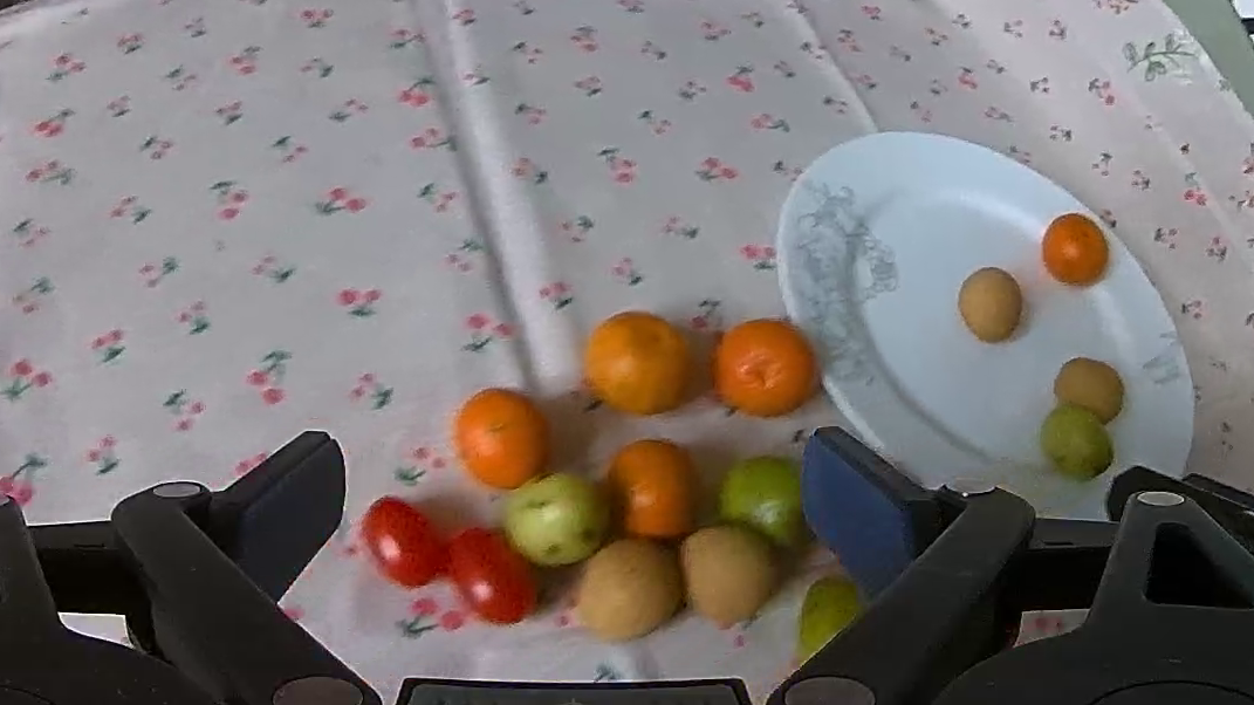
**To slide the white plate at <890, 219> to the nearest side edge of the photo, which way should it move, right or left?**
right

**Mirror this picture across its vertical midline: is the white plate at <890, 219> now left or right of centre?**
left

